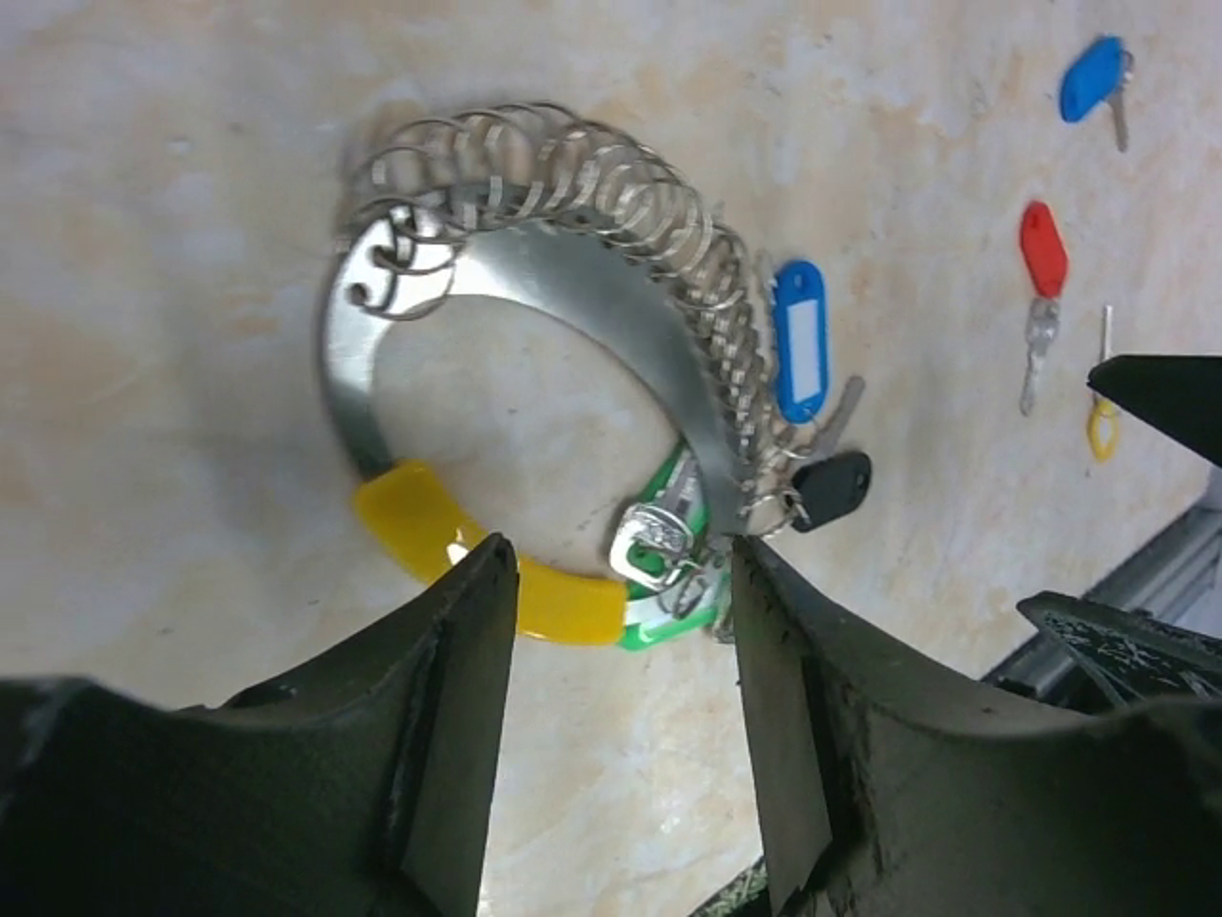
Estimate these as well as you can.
[request] To have a horizontal scan of the image reach the blue tag at <799, 306> only after the red key at <1041, 243>, should it begin at the right or left edge?
[reply] right
[request] Of the blue tag at <799, 306> and the red key at <1041, 243>, how many sit further right in the photo than the red key at <1041, 243>: one or none?
[reply] none
